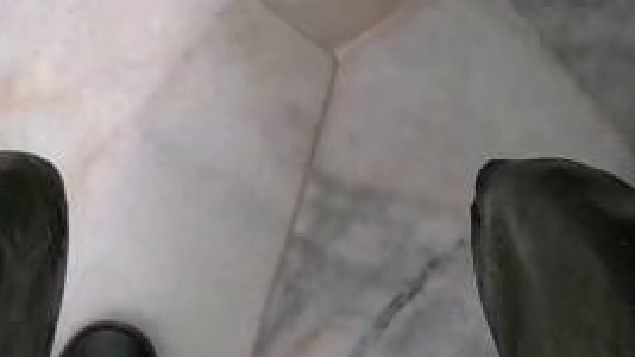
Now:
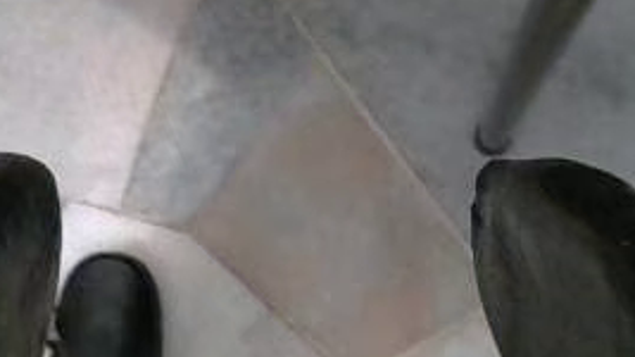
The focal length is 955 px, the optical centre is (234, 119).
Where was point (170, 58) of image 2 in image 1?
out of view
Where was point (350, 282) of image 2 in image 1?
out of view
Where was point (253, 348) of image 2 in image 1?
[231, 28]
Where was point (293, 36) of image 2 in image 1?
out of view
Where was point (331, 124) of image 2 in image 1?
out of view
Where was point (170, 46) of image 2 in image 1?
out of view
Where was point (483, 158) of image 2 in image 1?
out of view
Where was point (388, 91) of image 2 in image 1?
out of view
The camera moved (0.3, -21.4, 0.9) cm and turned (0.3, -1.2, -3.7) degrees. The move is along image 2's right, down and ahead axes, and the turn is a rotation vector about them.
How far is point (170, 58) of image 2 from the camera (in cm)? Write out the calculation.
Same point in image 1: out of view, so can't triangulate
Depth by eye ≈ 65.8 cm
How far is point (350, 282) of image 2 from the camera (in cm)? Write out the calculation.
Same point in image 1: out of view, so can't triangulate
Depth by eye ≈ 65.0 cm
